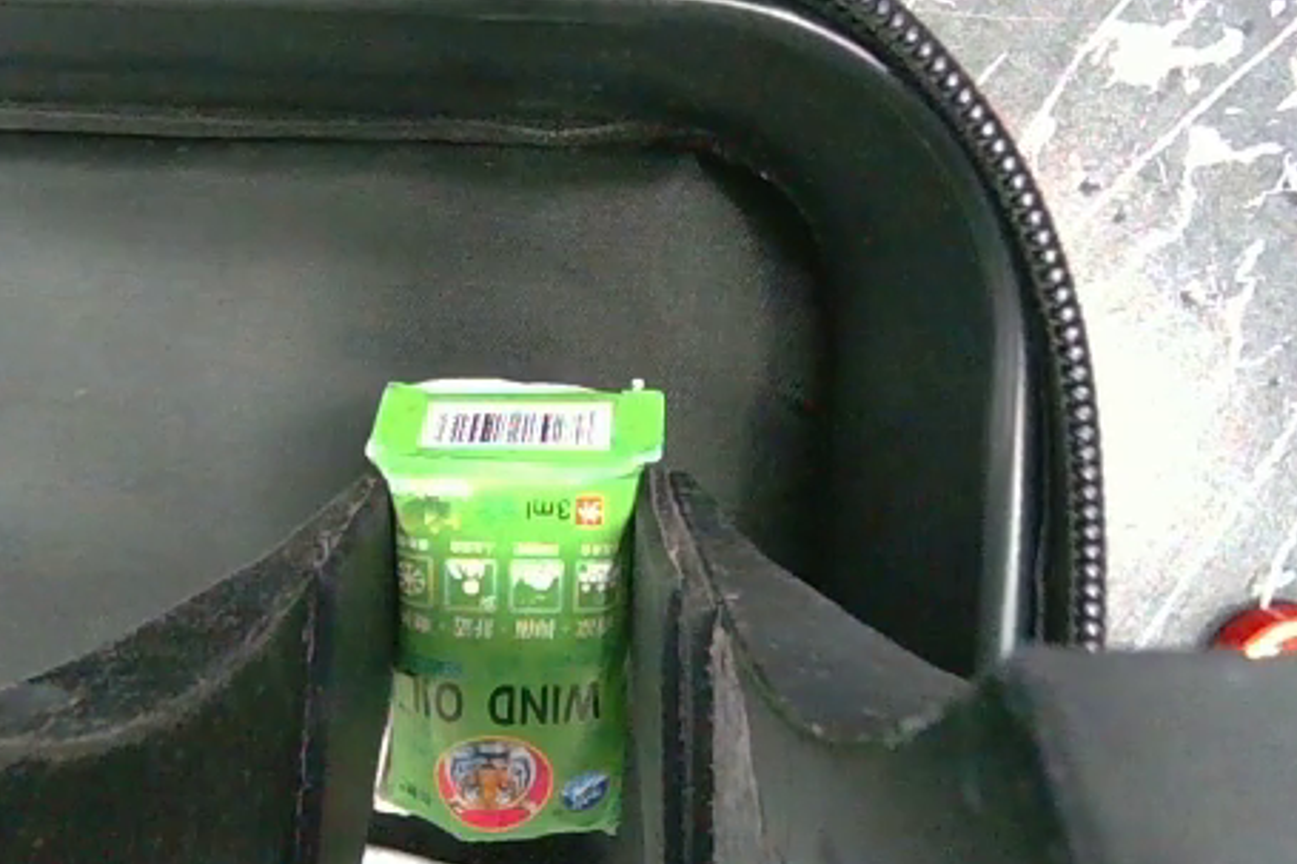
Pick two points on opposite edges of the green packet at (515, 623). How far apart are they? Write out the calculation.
Real size ≈ 5.8 cm
Endpoints: (515, 383), (515, 836)
Size in pixels = 836 - 383 = 453 px
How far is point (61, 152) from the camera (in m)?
0.18
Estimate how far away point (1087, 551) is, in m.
0.10
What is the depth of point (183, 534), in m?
0.18
